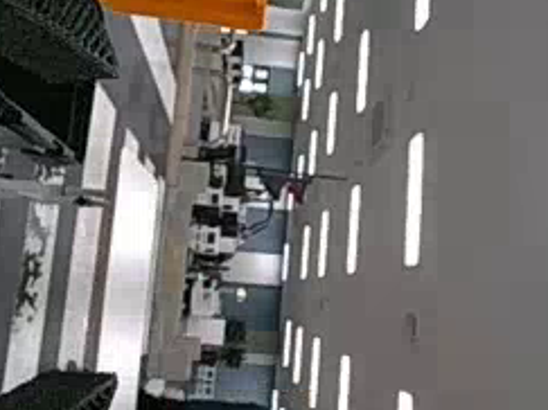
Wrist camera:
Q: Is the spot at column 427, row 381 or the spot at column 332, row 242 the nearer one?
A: the spot at column 427, row 381
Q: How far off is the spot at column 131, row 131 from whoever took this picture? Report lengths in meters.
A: 4.54 m
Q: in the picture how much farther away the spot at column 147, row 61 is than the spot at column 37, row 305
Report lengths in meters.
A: 2.23 m
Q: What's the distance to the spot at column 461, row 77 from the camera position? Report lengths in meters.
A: 3.98 m
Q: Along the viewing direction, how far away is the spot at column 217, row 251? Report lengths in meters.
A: 9.99 m
